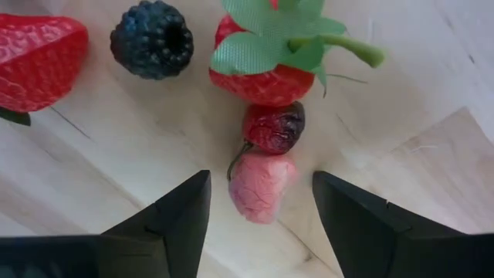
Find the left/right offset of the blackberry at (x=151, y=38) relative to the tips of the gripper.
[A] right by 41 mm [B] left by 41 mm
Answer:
B
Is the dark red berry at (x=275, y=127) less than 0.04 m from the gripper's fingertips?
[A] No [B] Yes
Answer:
B
